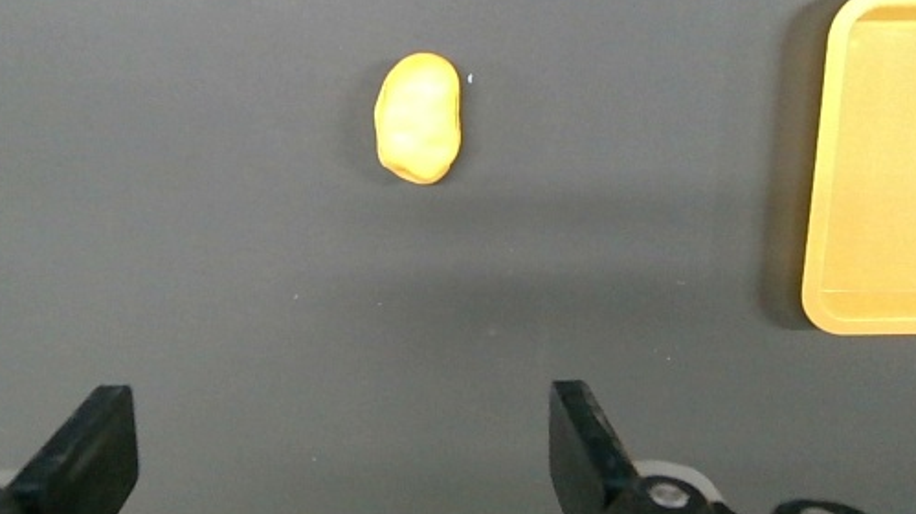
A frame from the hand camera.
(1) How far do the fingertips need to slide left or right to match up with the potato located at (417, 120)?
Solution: 2.9 centimetres to the right
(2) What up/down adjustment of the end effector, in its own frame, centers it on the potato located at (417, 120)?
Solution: 6.1 centimetres up
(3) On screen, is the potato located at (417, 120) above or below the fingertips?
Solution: above
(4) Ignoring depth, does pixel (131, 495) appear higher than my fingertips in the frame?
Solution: no
